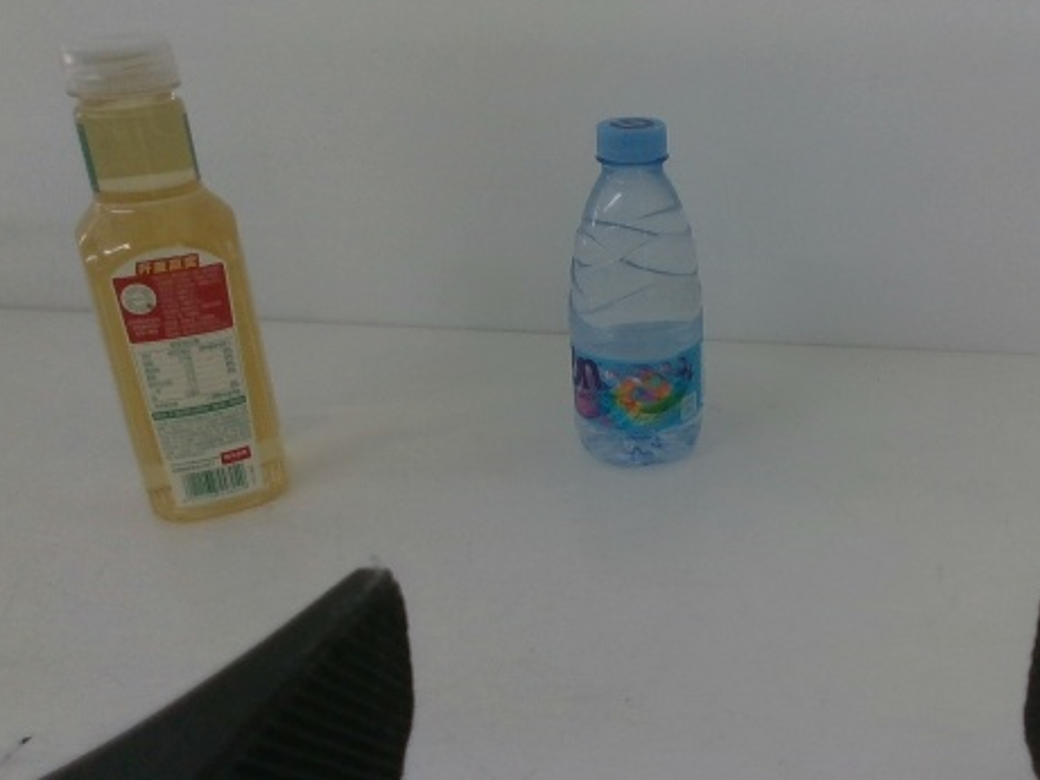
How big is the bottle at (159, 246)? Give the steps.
True span ≈ 20.5 cm
Edge pixels: (103, 39), (231, 510)
Span in pixels = √((231 − 103)² + (510 − 39)²) = 488 px
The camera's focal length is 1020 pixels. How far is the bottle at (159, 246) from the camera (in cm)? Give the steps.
Depth = focal length × true span / span in pixels = 1020 × 20.5 / 488 = 42.8 cm
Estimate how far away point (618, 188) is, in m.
0.453
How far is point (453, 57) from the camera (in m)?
0.591
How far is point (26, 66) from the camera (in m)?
0.629
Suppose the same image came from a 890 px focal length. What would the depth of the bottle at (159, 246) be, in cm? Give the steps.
Depth = focal length × true span / span in pixels = 890 × 20.5 / 488 = 37.4 cm
